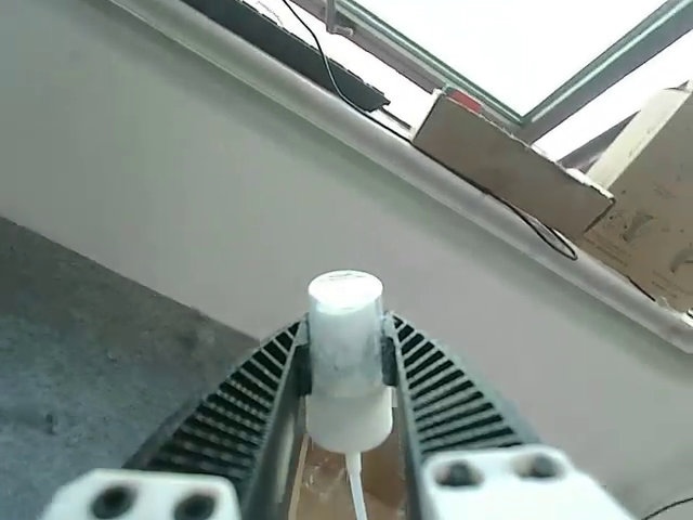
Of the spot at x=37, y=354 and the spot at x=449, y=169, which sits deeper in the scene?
the spot at x=449, y=169

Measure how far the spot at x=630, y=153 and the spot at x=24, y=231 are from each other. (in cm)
63.7 centimetres

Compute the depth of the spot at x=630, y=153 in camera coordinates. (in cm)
54.4 centimetres

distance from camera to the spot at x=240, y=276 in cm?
51.5 centimetres

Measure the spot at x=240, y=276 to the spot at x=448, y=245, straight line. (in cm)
22.2 centimetres

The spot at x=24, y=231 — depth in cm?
47.6 centimetres

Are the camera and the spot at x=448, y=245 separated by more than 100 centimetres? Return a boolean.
false

